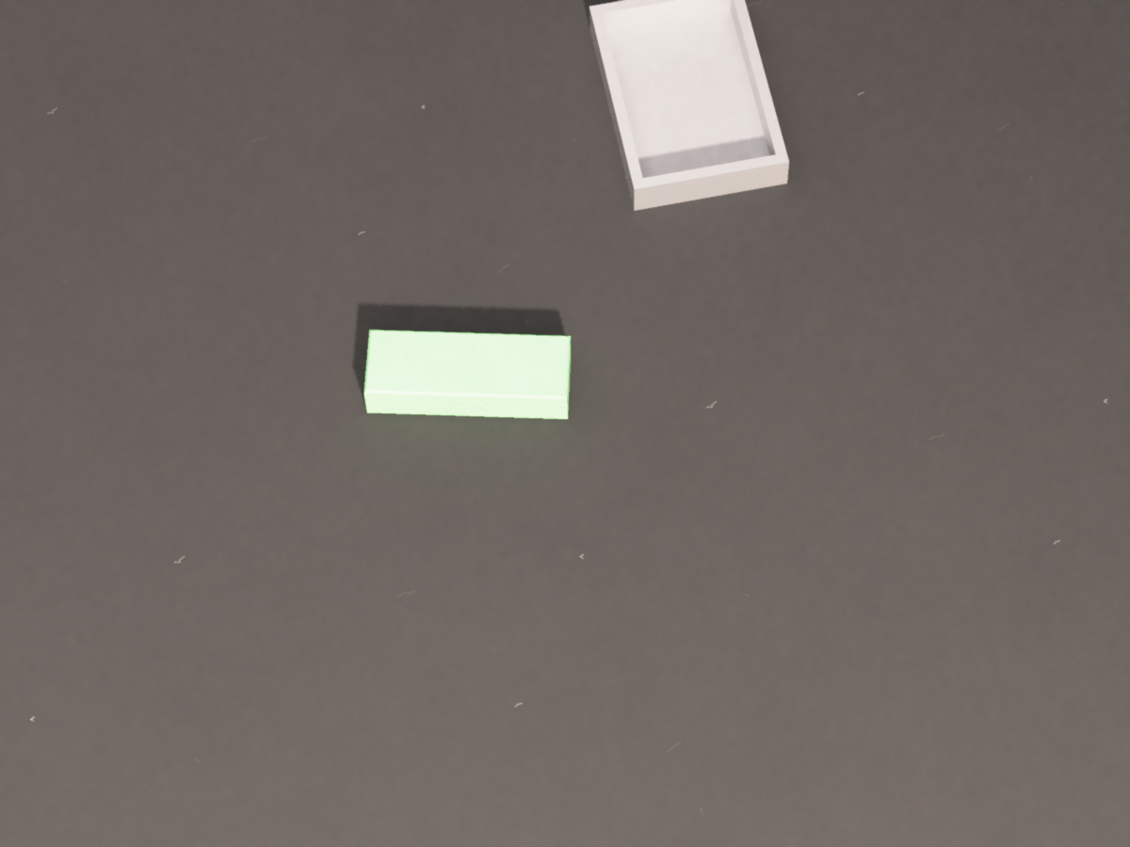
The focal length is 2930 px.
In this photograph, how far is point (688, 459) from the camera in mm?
1164

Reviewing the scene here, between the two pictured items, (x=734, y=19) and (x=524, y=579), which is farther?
(x=734, y=19)

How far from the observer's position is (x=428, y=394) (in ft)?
3.804

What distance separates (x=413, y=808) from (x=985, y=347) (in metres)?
0.299

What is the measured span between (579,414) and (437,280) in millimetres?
85

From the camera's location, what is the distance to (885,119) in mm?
1236

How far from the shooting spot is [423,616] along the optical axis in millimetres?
1135

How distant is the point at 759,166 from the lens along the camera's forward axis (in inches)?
47.50

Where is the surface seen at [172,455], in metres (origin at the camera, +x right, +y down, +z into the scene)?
(-0.156, 0.013, 1.169)

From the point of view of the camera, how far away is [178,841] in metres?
1.095

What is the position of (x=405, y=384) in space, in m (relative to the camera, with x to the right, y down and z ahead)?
(-0.063, -0.015, 1.161)

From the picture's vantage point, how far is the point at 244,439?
3.844 ft

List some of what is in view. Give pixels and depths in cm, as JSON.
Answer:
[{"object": "block", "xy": [468, 374], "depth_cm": 116.2}]

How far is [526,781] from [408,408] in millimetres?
163

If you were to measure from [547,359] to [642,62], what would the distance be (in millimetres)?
158

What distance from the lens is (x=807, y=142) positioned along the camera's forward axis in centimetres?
123.1

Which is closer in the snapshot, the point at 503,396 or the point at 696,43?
the point at 503,396
